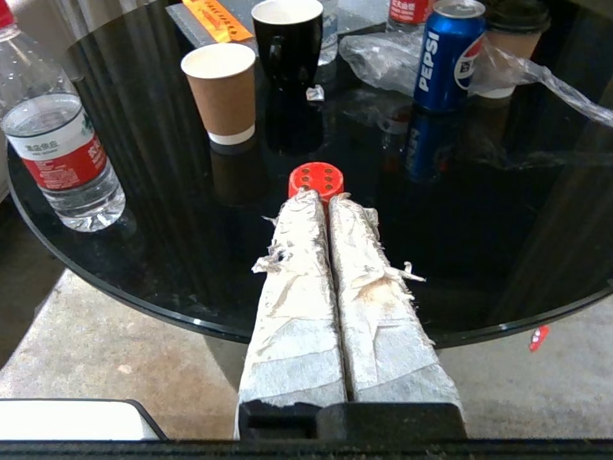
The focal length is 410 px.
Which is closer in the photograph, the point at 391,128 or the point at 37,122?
the point at 37,122

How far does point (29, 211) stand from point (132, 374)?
435 mm

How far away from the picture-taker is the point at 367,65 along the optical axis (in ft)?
1.820

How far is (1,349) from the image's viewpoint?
785mm

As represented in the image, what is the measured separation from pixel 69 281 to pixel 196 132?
60.1 centimetres

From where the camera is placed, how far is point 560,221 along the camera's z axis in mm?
394

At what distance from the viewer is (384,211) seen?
409 millimetres

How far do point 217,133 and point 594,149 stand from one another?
1.389 ft

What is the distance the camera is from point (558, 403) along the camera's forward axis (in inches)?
27.43

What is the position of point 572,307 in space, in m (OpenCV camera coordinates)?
(0.206, 0.060, 0.327)

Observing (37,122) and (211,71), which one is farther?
(211,71)

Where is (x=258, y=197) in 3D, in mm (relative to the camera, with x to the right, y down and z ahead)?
(-52, -34, 429)

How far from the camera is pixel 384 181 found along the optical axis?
1.440 ft

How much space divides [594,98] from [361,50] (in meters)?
0.302

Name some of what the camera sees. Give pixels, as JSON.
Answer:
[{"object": "die", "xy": [316, 181]}]

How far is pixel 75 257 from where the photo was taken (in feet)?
1.238

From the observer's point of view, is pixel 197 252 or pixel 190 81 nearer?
pixel 197 252

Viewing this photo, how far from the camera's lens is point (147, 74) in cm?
62.7
